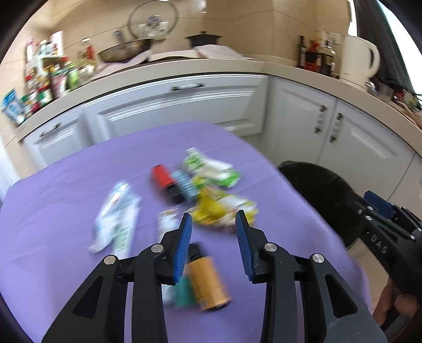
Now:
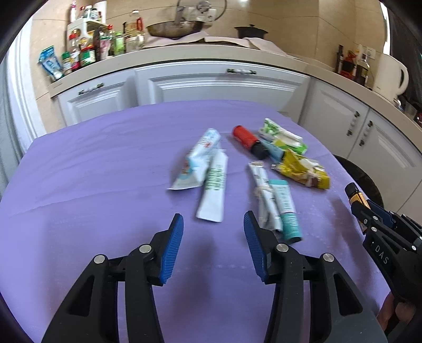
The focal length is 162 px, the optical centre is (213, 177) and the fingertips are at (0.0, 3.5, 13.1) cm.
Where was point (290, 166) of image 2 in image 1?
[206, 211]
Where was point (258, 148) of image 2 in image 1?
[172, 193]
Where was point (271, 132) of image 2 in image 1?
[192, 166]
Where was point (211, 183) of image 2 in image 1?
[120, 242]
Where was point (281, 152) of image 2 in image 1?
[197, 194]
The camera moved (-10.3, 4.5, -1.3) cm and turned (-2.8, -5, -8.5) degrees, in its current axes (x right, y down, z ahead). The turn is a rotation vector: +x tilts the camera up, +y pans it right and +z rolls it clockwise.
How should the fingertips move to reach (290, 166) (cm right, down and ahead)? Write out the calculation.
In image 1: (206, 211)
Lens distortion: too large to triangulate
Depth by eye ≈ 20.0 cm
Right of the camera ≈ 10.4 cm
Down from the camera ≈ -1.4 cm
From the fingertips = (right, down, depth) - fingertips = (10.4, -1.4, 20.0) - (0.0, 3.5, 13.1) = (10.4, -4.9, 6.9) cm
Between the fingers? no
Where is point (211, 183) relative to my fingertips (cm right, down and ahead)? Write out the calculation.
In image 1: (120, 242)
Lens distortion: too large to triangulate
Depth by eye ≈ 17.7 cm
Right of the camera = (x - centre x) · depth / focal length = (211 - 213) · 17.7 / 162 = -0.2 cm
Down from the camera = (y - centre y) · depth / focal length = (183 - 177) · 17.7 / 162 = 0.7 cm
From the fingertips = (right, down, depth) - fingertips = (-0.2, 0.7, 17.7) - (0.0, 3.5, 13.1) = (-0.2, -2.8, 4.6) cm
Between the fingers? no
